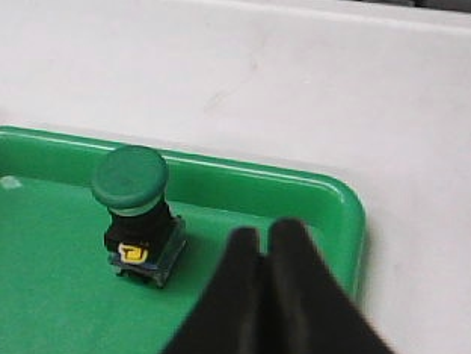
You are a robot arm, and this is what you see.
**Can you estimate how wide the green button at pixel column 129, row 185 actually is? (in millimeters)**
36 mm

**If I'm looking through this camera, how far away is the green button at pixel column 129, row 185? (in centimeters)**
36.4 cm

